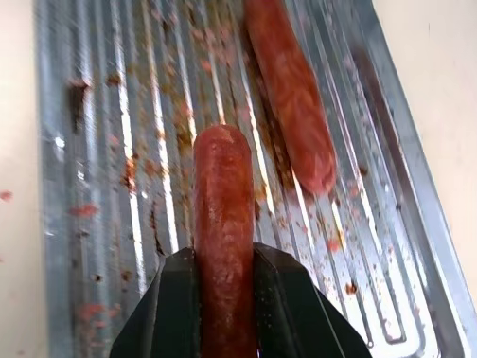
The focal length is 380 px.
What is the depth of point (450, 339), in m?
0.135
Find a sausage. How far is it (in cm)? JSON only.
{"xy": [288, 75], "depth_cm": 15.3}
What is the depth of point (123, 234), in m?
0.137
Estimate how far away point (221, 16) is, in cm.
17.3
